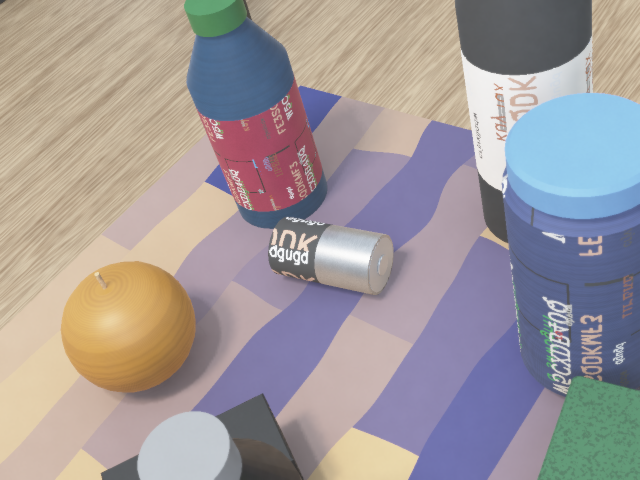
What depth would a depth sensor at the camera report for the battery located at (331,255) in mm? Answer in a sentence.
It's about 456 mm away.
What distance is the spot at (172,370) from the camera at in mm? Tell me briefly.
Roughly 440 mm from the viewpoint.
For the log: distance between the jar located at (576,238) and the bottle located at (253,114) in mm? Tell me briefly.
Roughly 207 mm in a straight line.
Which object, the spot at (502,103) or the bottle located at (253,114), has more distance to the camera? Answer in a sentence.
The more distant is the bottle located at (253,114).
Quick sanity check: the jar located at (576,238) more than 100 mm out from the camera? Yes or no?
yes
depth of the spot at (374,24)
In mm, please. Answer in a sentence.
It's 1796 mm away.
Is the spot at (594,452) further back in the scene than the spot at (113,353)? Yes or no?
no
